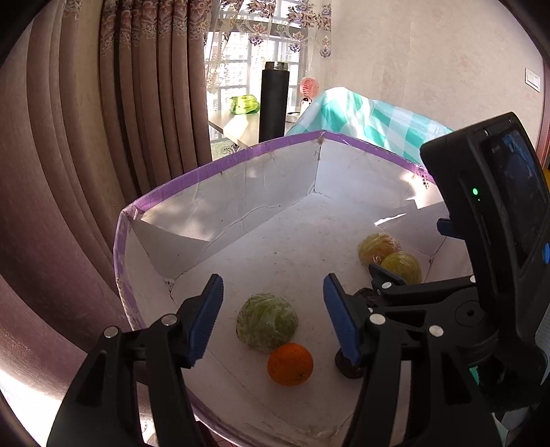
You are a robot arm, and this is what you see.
viewer distance to the point at (114,168): 55.5 centimetres.
viewer distance to the point at (362,315): 7.5 centimetres.
viewer distance to the point at (446,287): 8.6 centimetres.
viewer distance to the point at (329,75): 95.0 centimetres.
